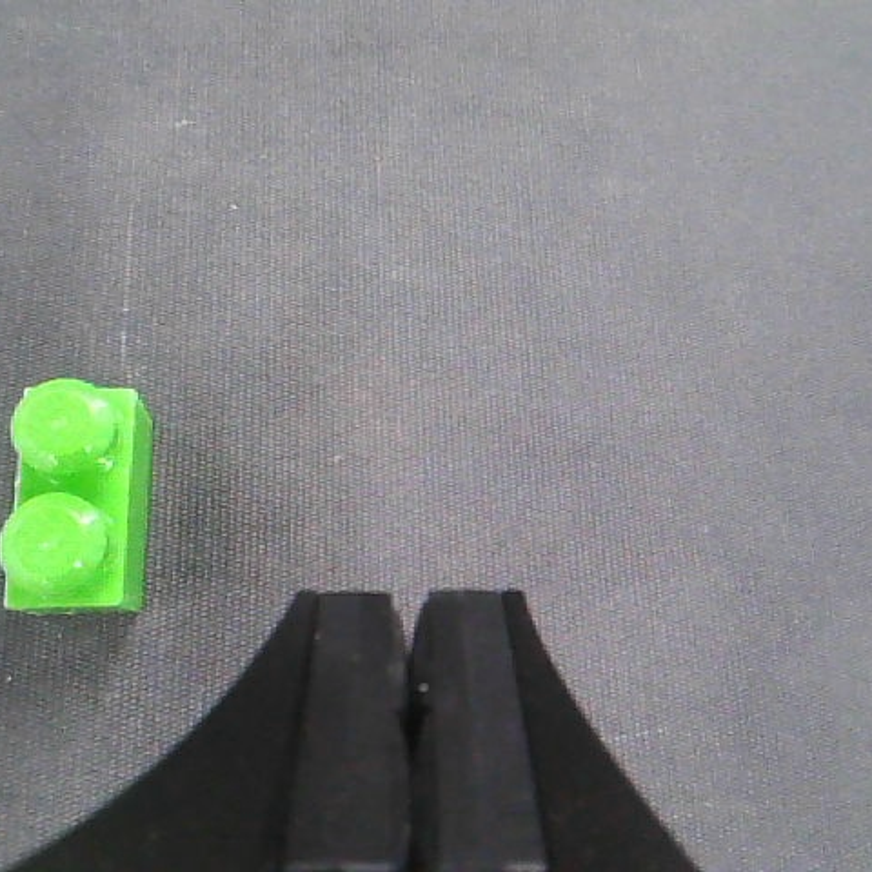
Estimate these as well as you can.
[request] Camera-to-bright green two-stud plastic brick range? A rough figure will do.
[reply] 25 cm
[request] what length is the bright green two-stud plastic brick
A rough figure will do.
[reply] 6 cm
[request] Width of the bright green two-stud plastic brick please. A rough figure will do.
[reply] 4 cm
